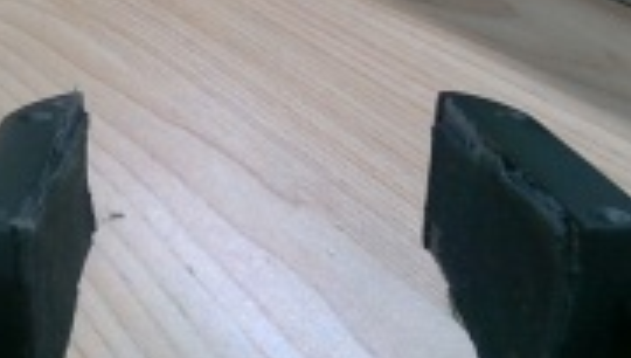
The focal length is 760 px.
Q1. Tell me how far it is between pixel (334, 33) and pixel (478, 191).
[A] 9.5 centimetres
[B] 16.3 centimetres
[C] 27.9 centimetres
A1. [B] 16.3 centimetres

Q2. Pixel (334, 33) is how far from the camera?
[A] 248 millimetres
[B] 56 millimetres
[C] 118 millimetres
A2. [A] 248 millimetres

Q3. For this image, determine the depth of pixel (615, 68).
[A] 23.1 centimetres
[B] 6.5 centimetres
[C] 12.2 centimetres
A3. [A] 23.1 centimetres

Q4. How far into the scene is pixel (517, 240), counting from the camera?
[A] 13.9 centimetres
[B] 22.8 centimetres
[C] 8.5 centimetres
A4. [C] 8.5 centimetres

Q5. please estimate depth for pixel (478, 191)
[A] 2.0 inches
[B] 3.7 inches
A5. [B] 3.7 inches

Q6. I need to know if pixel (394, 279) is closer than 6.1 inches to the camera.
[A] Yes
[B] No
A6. [B] No

